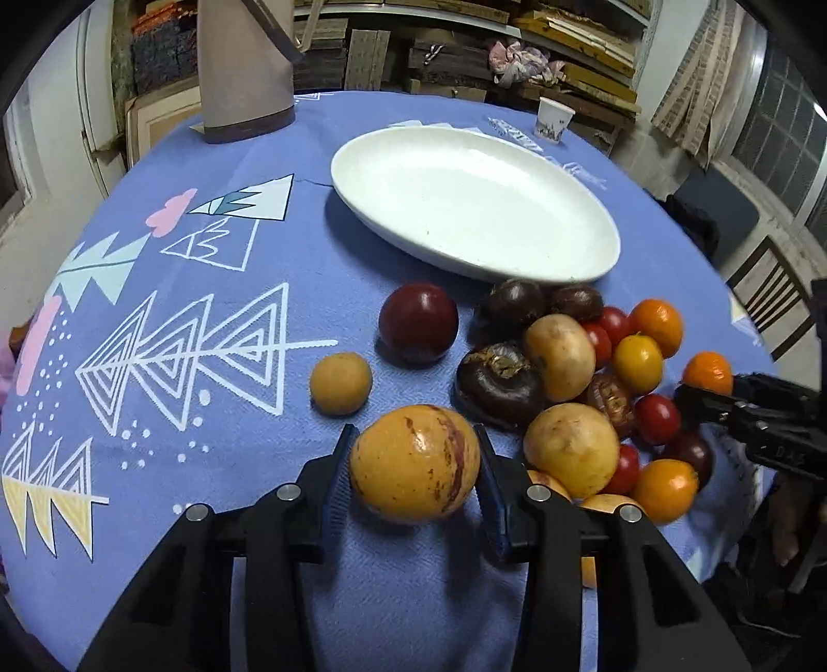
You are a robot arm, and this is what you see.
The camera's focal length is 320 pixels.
- If they were exactly equal in size, which would fill less of the frame: the yellow speckled fruit seen at (414, 465) or the beige thermos jug?
A) the yellow speckled fruit
B) the beige thermos jug
- B
- Panning a tight window horizontally from the beige thermos jug toward the yellow speckled fruit seen at (414, 465): is that a pan to the right or left?
A) right
B) left
- A
- Suppose the beige thermos jug gets nudged to the left in the picture; would it end up more centred?
A) yes
B) no
- B
- Suppose the yellow speckled fruit seen at (414, 465) and the paper cup switched positions. On which side of the yellow speckled fruit seen at (414, 465) would the paper cup then be, right or left?
A) left
B) right
- A
- If a scanner read this picture from top to bottom, which of the paper cup or the yellow speckled fruit seen at (414, 465) would get scanned last?
A) the yellow speckled fruit
B) the paper cup
- A
